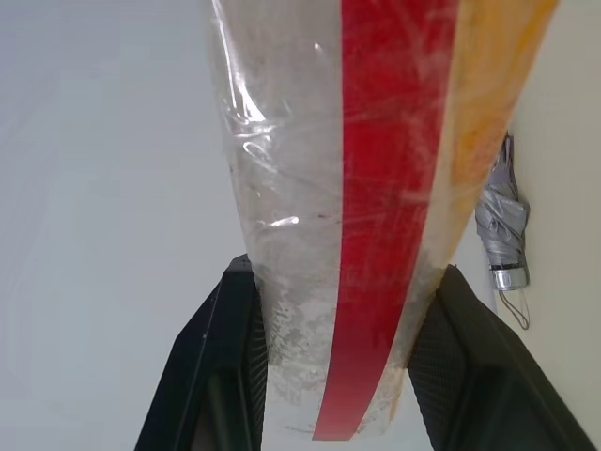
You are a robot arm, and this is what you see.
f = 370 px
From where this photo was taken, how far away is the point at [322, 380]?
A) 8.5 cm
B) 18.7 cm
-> A
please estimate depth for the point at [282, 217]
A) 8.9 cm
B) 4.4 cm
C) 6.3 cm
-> C
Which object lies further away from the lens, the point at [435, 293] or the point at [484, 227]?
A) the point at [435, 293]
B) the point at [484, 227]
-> B
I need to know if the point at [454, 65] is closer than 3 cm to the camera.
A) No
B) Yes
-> A
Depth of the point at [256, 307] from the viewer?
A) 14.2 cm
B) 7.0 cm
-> B
